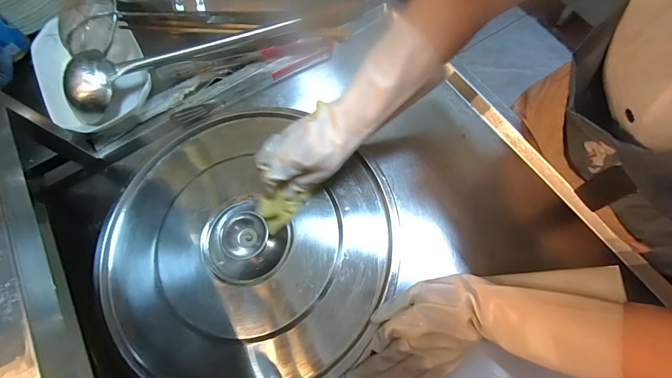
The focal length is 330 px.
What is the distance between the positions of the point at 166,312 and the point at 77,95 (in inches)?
13.69

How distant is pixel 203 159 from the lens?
48.9 centimetres

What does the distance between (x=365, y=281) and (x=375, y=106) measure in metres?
0.215

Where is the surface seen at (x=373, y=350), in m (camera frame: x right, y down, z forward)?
(0.043, 0.184, 0.379)

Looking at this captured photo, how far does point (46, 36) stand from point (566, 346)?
0.839 m

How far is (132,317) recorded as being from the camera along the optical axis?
1.333 ft

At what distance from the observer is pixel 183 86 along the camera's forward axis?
0.535m

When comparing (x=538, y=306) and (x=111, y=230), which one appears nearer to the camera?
(x=538, y=306)

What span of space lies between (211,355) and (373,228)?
24.8 cm

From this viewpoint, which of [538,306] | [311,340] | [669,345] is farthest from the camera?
[311,340]

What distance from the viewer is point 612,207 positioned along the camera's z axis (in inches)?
13.70

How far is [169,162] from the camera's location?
0.488 m

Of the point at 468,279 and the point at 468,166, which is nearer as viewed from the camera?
the point at 468,279

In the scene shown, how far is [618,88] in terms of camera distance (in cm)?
23.3

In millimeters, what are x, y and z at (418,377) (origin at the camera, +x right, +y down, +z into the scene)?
(92, 209, 369)

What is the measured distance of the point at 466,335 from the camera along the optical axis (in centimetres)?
35.6

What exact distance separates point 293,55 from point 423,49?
271 mm

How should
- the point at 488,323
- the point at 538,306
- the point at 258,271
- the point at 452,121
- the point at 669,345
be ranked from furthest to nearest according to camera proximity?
the point at 452,121 → the point at 258,271 → the point at 488,323 → the point at 538,306 → the point at 669,345

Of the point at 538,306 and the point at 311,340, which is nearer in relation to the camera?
the point at 538,306

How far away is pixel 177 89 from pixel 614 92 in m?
0.557

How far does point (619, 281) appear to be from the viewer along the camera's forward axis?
29.8 centimetres

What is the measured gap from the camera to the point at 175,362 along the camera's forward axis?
39.2 centimetres

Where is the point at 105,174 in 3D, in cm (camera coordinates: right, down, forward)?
(-35.4, -2.3, 51.3)
